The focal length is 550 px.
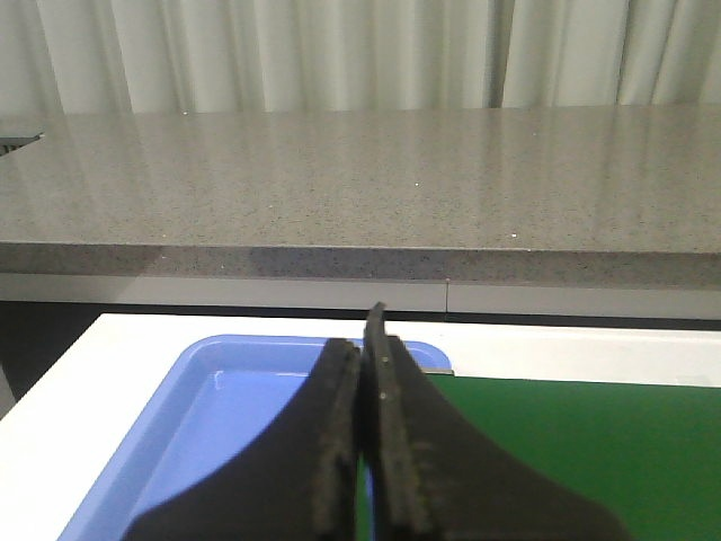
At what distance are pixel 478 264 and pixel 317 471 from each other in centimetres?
53.2

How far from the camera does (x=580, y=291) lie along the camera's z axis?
23.31 inches

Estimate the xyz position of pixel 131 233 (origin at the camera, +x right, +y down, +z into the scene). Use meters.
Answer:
(-0.268, -0.013, 0.646)

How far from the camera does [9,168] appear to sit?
2.916ft

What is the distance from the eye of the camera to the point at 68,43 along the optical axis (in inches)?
44.38

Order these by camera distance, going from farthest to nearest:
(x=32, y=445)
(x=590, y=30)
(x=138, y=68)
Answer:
(x=138, y=68)
(x=590, y=30)
(x=32, y=445)

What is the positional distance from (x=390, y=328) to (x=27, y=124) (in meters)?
0.960

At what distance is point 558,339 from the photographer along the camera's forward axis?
0.590 metres

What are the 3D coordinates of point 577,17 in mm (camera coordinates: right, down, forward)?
(384, -406, 991)

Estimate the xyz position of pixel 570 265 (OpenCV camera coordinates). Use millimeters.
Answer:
(216, 21, 574)

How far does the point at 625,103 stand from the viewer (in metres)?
1.064

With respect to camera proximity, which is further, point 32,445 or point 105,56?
point 105,56

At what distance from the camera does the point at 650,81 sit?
1040 mm

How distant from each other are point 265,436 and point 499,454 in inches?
1.27

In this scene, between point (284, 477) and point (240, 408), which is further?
point (240, 408)

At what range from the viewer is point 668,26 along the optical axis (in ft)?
3.262

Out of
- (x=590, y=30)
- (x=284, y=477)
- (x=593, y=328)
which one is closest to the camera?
(x=284, y=477)

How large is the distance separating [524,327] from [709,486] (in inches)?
11.07

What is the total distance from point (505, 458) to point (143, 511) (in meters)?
0.419

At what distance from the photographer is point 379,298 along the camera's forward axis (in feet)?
2.060

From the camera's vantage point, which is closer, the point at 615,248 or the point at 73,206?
the point at 615,248

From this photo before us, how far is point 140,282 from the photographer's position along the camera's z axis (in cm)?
65.1

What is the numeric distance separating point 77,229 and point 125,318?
4.79 inches
